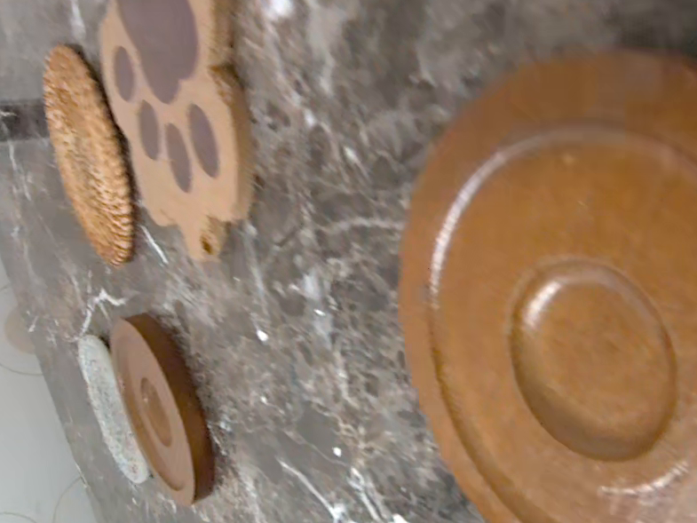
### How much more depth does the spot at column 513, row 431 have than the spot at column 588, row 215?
2.7 cm.

